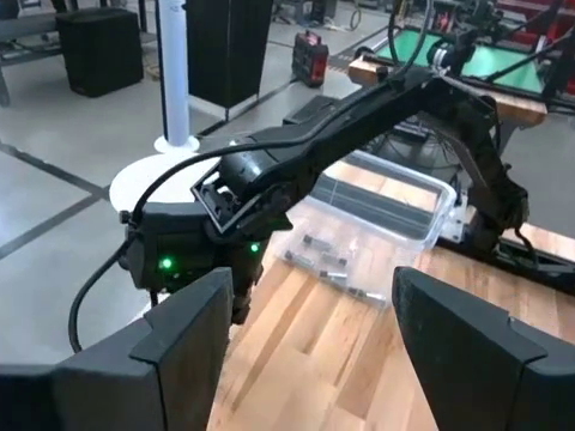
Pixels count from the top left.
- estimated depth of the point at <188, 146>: 271.9 centimetres
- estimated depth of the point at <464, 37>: 149.5 centimetres
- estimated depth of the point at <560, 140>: 357.7 centimetres
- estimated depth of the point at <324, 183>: 83.4 centimetres
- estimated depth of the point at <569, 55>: 146.9 centimetres
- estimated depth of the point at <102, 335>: 147.1 centimetres
